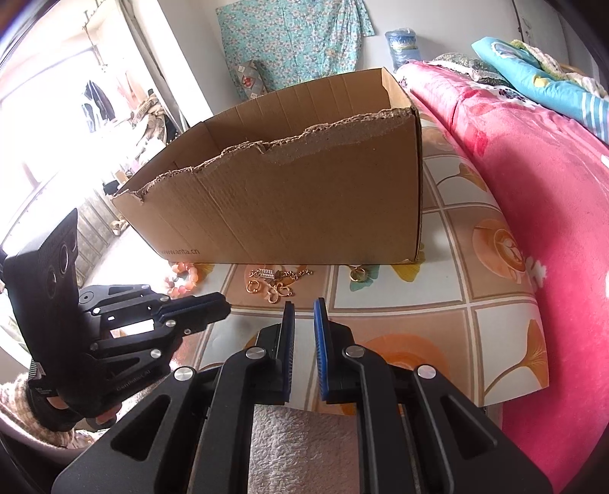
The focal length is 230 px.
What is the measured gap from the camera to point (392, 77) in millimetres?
143

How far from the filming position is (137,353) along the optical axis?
0.340 ft

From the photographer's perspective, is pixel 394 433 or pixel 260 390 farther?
pixel 260 390

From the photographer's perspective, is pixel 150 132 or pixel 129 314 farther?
pixel 150 132

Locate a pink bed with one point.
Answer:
(533, 182)

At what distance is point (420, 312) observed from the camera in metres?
0.135

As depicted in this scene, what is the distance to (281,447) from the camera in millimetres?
107

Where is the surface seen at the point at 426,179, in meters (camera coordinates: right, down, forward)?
(0.131, -0.075, 0.214)

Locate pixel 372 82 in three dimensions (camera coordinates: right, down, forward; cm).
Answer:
(8.9, -21.3, 22.9)

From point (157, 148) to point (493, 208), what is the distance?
1996mm

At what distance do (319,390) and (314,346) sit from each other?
31 millimetres

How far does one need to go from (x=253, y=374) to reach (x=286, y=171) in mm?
102

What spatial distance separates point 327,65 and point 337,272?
2.128m

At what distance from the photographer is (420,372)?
0.209 feet

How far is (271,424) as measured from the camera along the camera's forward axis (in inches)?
4.73

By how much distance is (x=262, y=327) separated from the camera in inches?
6.62

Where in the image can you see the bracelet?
[183, 279]

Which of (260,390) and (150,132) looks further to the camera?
(150,132)

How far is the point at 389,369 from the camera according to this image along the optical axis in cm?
6.8
